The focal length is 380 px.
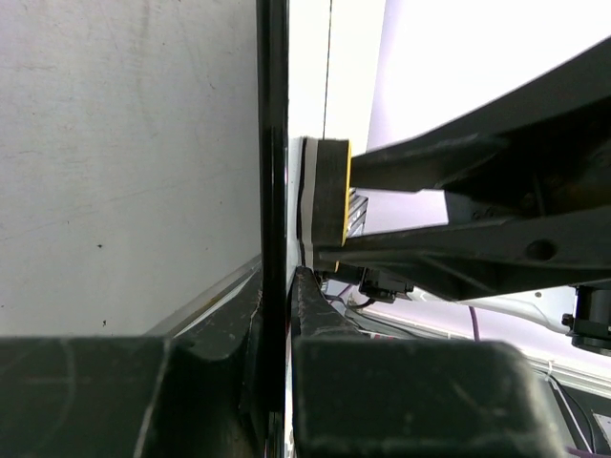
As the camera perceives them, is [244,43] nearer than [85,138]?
No

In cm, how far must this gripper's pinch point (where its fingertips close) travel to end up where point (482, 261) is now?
8.5

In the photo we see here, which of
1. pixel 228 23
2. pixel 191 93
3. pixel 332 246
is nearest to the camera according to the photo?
pixel 332 246

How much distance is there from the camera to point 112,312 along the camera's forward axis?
0.693 ft

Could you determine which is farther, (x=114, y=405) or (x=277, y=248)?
(x=277, y=248)

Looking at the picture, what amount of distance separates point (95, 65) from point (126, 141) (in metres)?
0.04

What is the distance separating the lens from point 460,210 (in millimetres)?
192

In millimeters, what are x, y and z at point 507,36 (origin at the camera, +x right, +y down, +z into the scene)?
(377, -353, 667)

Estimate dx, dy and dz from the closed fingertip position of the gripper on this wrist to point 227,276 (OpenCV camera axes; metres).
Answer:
(-0.057, 0.022, 0.181)

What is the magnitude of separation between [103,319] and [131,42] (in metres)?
0.15

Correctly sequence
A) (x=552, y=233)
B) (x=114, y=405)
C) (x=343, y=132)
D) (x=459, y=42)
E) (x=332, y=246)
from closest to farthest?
(x=114, y=405)
(x=552, y=233)
(x=332, y=246)
(x=343, y=132)
(x=459, y=42)

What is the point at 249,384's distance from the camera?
0.232 ft

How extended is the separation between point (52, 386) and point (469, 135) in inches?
6.04

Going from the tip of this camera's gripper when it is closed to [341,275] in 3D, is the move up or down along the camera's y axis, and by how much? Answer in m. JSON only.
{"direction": "down", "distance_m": 0.051}

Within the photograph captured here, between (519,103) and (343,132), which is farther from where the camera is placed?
(343,132)

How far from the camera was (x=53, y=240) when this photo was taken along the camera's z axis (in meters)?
0.17

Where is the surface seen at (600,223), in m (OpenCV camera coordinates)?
(0.098, -0.003, 0.121)

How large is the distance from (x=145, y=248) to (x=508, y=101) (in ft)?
0.66

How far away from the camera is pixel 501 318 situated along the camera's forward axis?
780 mm

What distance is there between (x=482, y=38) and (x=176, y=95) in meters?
0.67

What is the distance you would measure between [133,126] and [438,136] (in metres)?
0.15

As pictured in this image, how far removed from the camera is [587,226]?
122mm

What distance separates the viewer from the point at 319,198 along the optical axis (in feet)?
0.43

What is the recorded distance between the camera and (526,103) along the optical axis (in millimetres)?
139

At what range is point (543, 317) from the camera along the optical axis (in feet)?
1.48

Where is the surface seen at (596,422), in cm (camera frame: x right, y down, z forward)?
(59.6, 37.9, 74.3)

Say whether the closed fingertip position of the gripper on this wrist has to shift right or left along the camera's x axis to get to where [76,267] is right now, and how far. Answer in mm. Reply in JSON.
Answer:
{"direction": "left", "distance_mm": 104}
